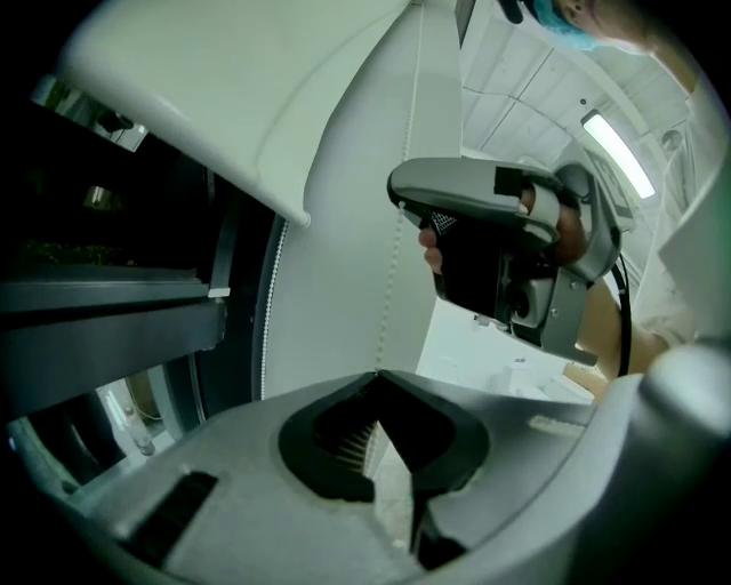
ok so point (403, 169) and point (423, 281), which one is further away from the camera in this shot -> Looks like point (423, 281).
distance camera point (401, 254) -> I'd estimate 8.6 inches.
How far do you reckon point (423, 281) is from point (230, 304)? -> Just about 10.7 inches.
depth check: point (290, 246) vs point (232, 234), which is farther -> Probably point (290, 246).
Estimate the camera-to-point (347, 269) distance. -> Roughly 8.9 inches.
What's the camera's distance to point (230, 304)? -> About 8.1 inches.
